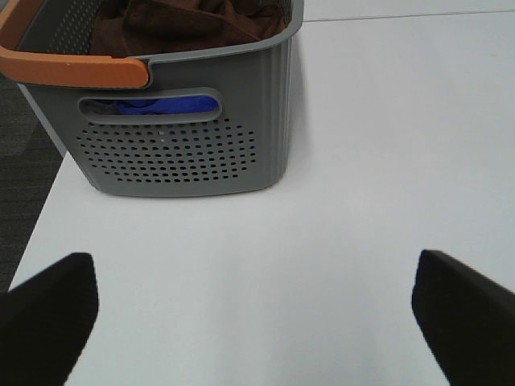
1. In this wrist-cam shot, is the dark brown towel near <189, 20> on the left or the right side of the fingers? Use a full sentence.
The lateral correction needed for the dark brown towel near <189, 20> is to the left.
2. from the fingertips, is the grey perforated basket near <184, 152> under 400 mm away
yep
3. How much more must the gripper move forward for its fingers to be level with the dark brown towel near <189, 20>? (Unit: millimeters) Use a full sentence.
The gripper's remaining advance to be level with the dark brown towel near <189, 20> is 393 mm.
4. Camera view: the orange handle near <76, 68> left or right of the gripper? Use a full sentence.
To grasp the orange handle near <76, 68>, the jaws have to slide left.
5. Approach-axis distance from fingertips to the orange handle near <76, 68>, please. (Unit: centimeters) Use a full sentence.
Along where the gripper points, the separation between its tips and the orange handle near <76, 68> is 21.0 cm.
